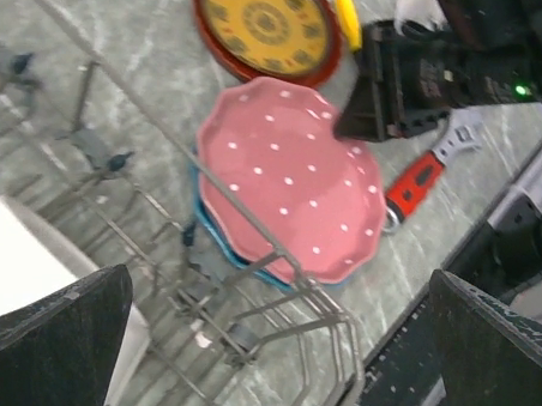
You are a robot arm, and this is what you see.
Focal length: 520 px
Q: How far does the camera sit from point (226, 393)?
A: About 41.0 cm
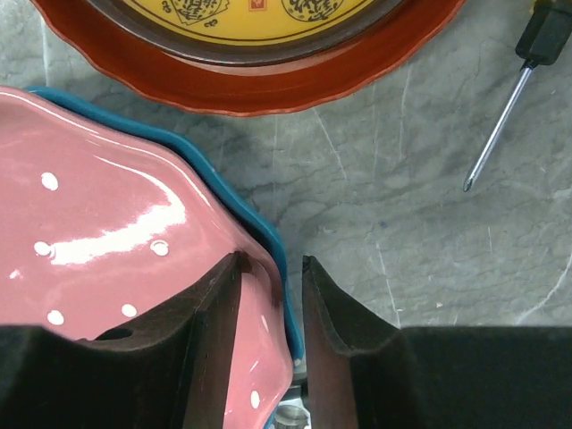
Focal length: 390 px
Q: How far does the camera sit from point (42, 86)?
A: About 14.8 cm
